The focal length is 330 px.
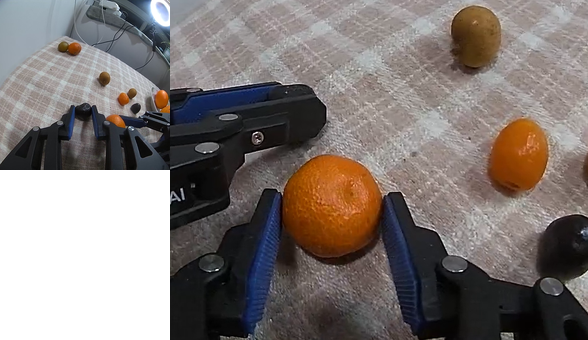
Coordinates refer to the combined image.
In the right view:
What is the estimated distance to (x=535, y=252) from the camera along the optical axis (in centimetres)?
11.8

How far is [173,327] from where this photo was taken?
0.179 ft

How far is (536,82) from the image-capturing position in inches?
5.93

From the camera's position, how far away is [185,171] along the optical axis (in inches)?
2.90

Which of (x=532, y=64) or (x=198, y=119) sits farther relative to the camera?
(x=532, y=64)

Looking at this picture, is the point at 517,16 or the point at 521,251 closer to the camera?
the point at 521,251

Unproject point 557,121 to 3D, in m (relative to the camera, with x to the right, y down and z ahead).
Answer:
(0.085, -0.019, 0.140)

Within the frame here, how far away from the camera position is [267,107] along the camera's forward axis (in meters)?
0.121

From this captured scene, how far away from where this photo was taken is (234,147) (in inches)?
3.89

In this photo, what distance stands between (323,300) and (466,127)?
0.309ft

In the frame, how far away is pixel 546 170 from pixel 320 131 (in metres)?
0.104

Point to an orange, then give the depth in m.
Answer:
(332, 227), 0.111 m

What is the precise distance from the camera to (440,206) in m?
0.131

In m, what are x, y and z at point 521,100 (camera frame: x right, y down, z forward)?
(0.069, -0.030, 0.148)

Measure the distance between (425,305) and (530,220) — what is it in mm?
71

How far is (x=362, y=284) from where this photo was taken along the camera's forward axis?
0.122 metres

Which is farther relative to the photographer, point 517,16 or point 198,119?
point 517,16

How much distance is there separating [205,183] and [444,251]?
0.069m
